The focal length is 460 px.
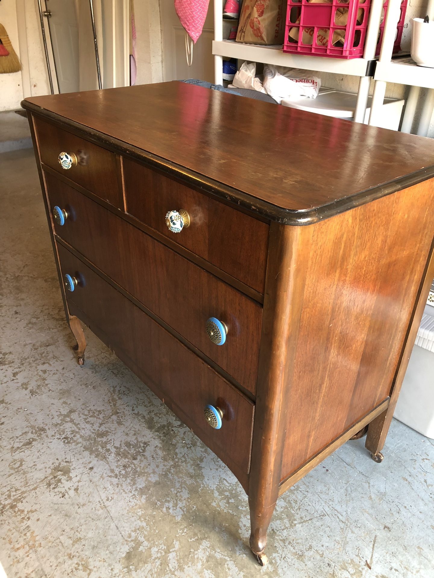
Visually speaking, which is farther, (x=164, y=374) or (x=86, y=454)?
(x=86, y=454)

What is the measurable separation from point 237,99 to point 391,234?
69cm

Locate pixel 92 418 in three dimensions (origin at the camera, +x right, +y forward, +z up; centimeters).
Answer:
(-39, 145, -41)

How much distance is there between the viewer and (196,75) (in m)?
2.87

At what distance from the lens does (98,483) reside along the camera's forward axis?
125 centimetres

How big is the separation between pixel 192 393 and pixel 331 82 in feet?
5.38

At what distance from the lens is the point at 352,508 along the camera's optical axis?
1.17 metres

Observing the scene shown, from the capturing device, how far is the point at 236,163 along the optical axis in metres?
0.80

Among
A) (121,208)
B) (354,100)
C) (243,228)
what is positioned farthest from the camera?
(354,100)

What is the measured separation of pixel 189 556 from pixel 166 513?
125 mm

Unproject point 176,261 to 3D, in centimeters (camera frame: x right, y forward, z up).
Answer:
(-8, 92, 6)

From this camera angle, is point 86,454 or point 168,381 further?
point 86,454

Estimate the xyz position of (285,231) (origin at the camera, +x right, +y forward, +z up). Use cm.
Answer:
(10, 64, 8)

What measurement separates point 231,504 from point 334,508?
26cm

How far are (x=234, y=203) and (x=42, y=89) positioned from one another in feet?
15.9

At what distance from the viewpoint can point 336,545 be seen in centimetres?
109

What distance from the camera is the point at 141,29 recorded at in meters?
3.07

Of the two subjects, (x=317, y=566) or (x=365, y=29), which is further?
(x=365, y=29)

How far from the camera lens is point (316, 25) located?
1.55m

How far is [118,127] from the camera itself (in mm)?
1000

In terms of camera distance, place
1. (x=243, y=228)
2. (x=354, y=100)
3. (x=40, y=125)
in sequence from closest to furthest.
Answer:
(x=243, y=228), (x=40, y=125), (x=354, y=100)

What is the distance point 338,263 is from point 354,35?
45.3 inches

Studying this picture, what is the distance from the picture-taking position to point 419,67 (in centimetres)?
135
